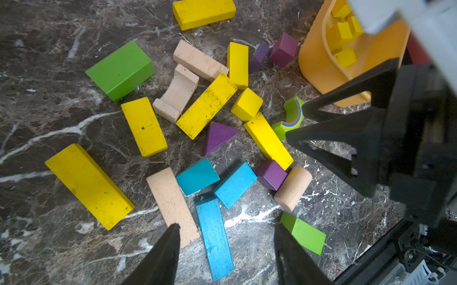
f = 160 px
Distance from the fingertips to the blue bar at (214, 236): 0.123 metres.
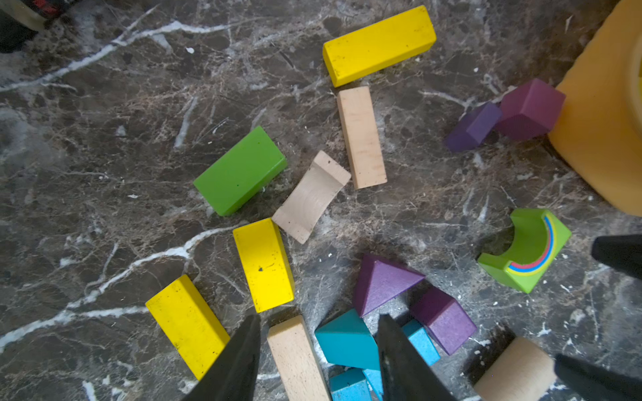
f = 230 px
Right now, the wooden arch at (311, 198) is 0.099 metres from the gripper tips.
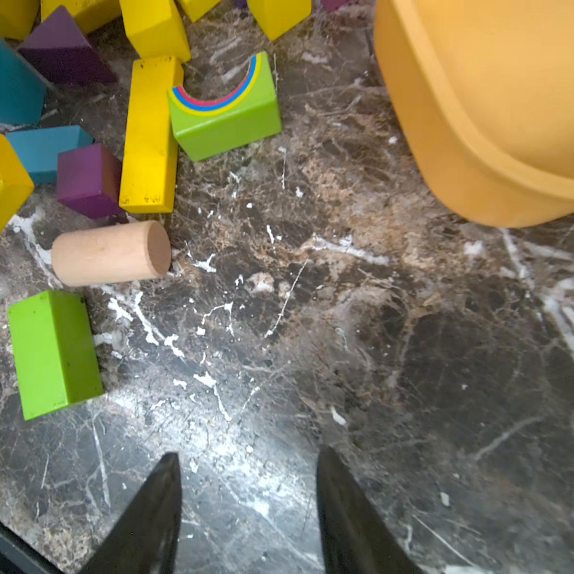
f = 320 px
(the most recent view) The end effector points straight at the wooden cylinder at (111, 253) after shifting 0.075 metres to the left and 0.025 metres up.
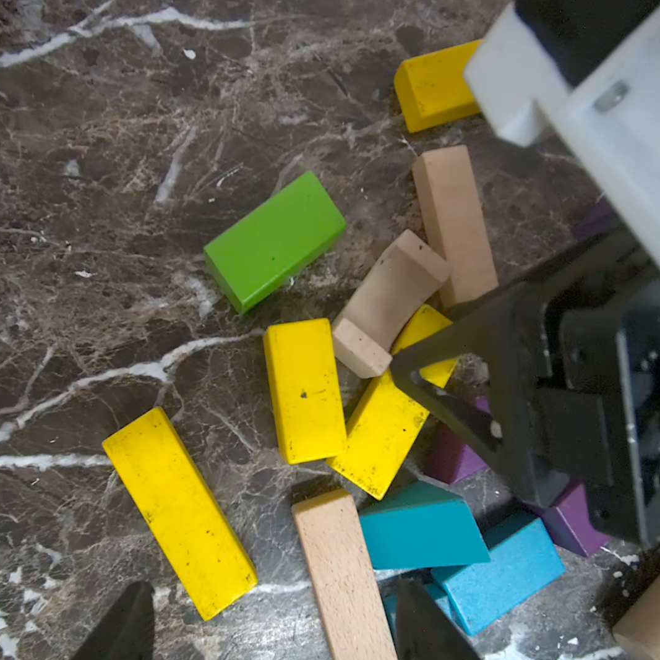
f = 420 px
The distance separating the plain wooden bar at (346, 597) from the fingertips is 0.116 metres.
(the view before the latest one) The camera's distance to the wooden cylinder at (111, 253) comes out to 0.173 metres.
